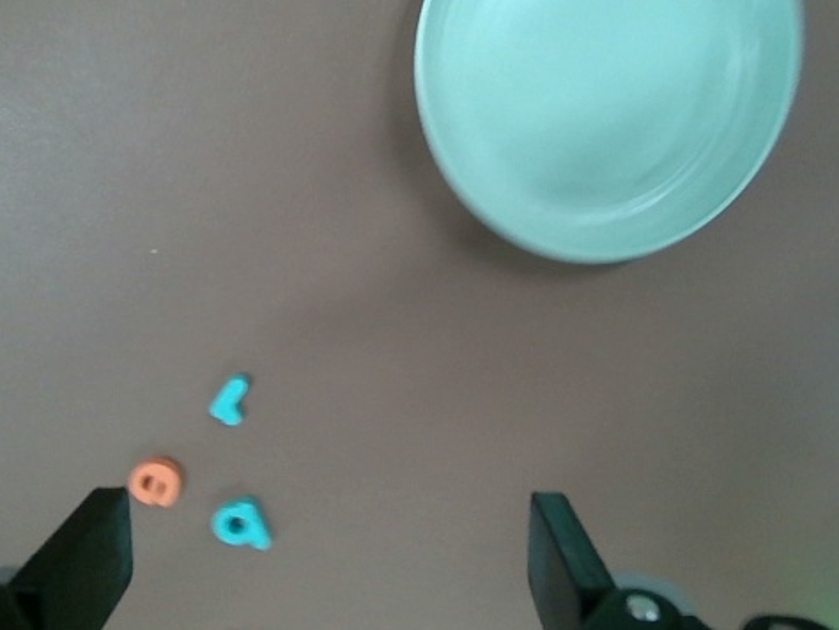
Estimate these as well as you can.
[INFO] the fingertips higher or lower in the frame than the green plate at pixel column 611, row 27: lower
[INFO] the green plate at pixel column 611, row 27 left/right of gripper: right
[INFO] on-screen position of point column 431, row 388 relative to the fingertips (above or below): above
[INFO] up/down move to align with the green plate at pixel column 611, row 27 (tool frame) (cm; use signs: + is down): -16
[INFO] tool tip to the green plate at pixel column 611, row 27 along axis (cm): 21
